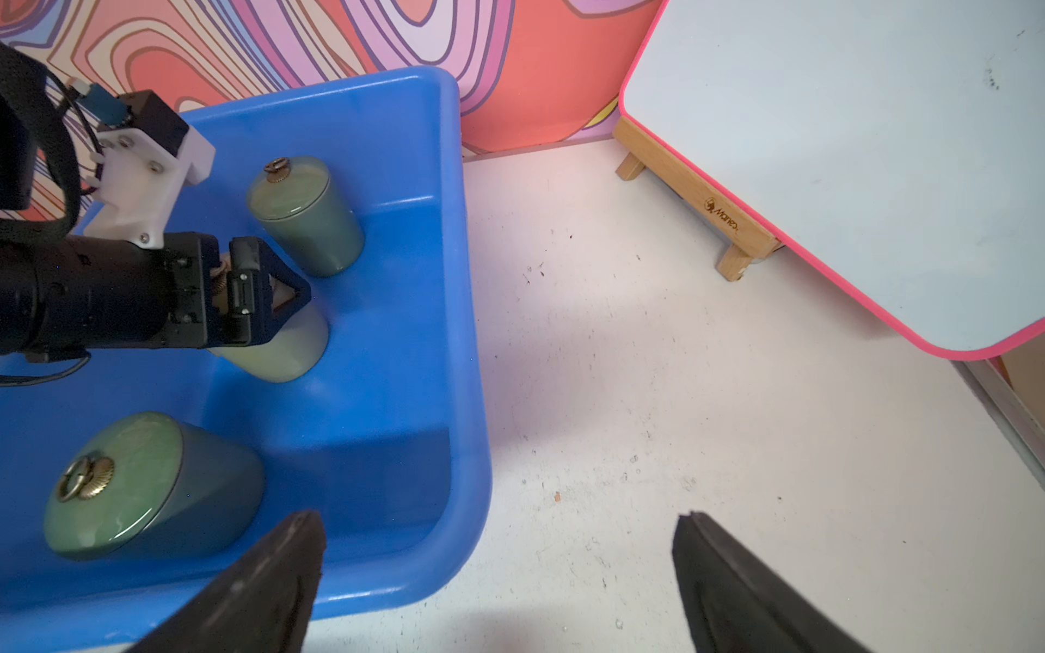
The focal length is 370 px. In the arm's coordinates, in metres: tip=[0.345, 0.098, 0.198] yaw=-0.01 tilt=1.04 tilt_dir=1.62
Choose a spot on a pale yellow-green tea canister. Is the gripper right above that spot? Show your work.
Pale yellow-green tea canister: pixel (284, 352)
Spot straight below the gripper: (534, 563)
Error right in the image ~ -0.211 m
Error up in the image ~ 0.146 m
Image right, in the arm's axes = (cos(yaw), sin(yaw)) = (cos(-0.01), sin(-0.01)) = (1.000, -0.010)
Image up, in the arm's axes = (-sin(yaw), cos(yaw)) = (0.010, 1.000)
Move = error right * image right + error up * image up = -0.211 * (1.000, -0.010) + 0.146 * (0.010, 1.000) = (-0.210, 0.148) m
Target = tip + move = (0.345, 0.098) + (-0.210, 0.148) = (0.135, 0.246) m
Distance to move = sqrt((-0.210)**2 + 0.148**2) = 0.257 m
Lined up (within 0.02 m)? 0.257 >= 0.02, so no
